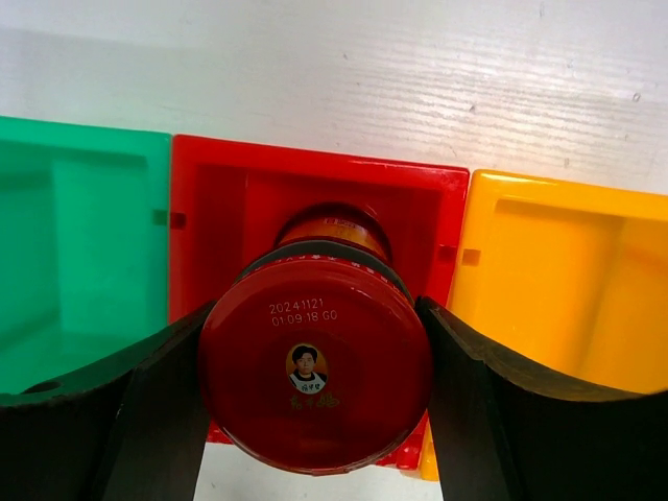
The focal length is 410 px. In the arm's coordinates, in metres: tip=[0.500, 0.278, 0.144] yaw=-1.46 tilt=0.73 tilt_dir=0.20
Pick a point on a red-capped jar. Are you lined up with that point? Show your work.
Red-capped jar: pixel (315, 376)
Spot straight below the gripper: (321, 306)
Gap right in the picture ≈ 0.003 m
Gap up in the picture ≈ -0.005 m
Picture right, in the arm's axes = (cos(yaw), sin(yaw)) = (cos(-1.46), sin(-1.46)) = (0.111, -0.994)
Picture up, in the arm's axes = (-sin(yaw), cos(yaw)) = (0.994, 0.111)
Move = gap right * picture right + gap up * picture up = 0.003 * (0.111, -0.994) + (-0.005) * (0.994, 0.111) = (-0.005, -0.004) m
Target = tip + move = (0.500, 0.278) + (-0.005, -0.004) = (0.495, 0.274) m
Length of the move = sqrt((-0.005)^2 + (-0.004)^2) = 0.006 m
Lined up (within 0.02 m)? 0.006 < 0.02, so yes
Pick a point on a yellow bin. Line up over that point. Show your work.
Yellow bin: pixel (564, 188)
Spot straight below the gripper: (321, 306)
Gap right in the picture ≈ 0.092 m
Gap up in the picture ≈ 0.041 m
Picture right, in the arm's axes = (cos(yaw), sin(yaw)) = (cos(-1.46), sin(-1.46)) = (0.111, -0.994)
Picture up, in the arm's axes = (-sin(yaw), cos(yaw)) = (0.994, 0.111)
Move = gap right * picture right + gap up * picture up = 0.092 * (0.111, -0.994) + 0.041 * (0.994, 0.111) = (0.051, -0.087) m
Target = tip + move = (0.500, 0.278) + (0.051, -0.087) = (0.551, 0.191) m
Length of the move = sqrt(0.051^2 + (-0.087)^2) = 0.101 m
Lined up before moving (within 0.02 m)? 0.101 >= 0.02, so no
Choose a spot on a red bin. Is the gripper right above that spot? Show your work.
Red bin: pixel (209, 167)
Spot straight below the gripper: (321, 306)
Gap right in the picture ≈ -0.049 m
Gap up in the picture ≈ 0.052 m
Picture right, in the arm's axes = (cos(yaw), sin(yaw)) = (cos(-1.46), sin(-1.46)) = (0.111, -0.994)
Picture up, in the arm's axes = (-sin(yaw), cos(yaw)) = (0.994, 0.111)
Move = gap right * picture right + gap up * picture up = -0.049 * (0.111, -0.994) + 0.052 * (0.994, 0.111) = (0.046, 0.054) m
Target = tip + move = (0.500, 0.278) + (0.046, 0.054) = (0.546, 0.332) m
Length of the move = sqrt(0.046^2 + 0.054^2) = 0.071 m
Lined up (within 0.02 m)? 0.071 >= 0.02, so no
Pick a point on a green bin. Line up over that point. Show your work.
Green bin: pixel (63, 136)
Spot straight below the gripper: (321, 306)
Gap right in the picture ≈ -0.109 m
Gap up in the picture ≈ 0.066 m
Picture right, in the arm's axes = (cos(yaw), sin(yaw)) = (cos(-1.46), sin(-1.46)) = (0.111, -0.994)
Picture up, in the arm's axes = (-sin(yaw), cos(yaw)) = (0.994, 0.111)
Move = gap right * picture right + gap up * picture up = -0.109 * (0.111, -0.994) + 0.066 * (0.994, 0.111) = (0.054, 0.116) m
Target = tip + move = (0.500, 0.278) + (0.054, 0.116) = (0.554, 0.394) m
Length of the move = sqrt(0.054^2 + 0.116^2) = 0.128 m
Lined up before moving (within 0.02 m)? 0.128 >= 0.02, so no
